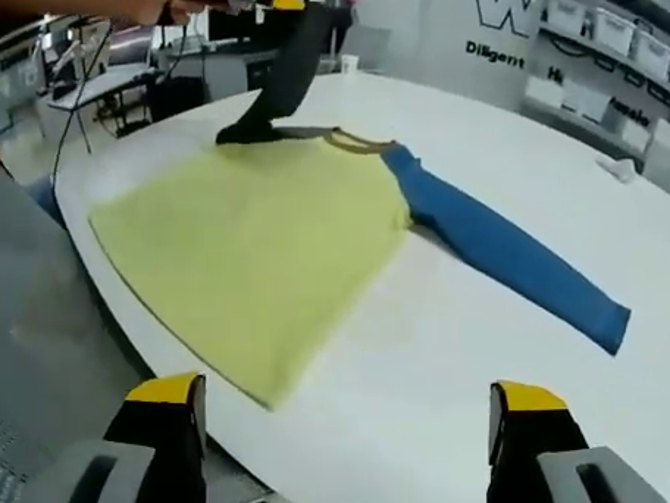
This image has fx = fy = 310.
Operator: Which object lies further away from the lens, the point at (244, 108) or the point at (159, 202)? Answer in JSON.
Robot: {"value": "point at (244, 108)"}
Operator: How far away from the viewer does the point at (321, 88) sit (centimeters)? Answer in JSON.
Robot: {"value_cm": 85.7}
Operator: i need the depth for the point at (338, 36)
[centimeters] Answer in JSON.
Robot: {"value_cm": 224.0}
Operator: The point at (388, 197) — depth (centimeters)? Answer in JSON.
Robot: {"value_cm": 38.2}
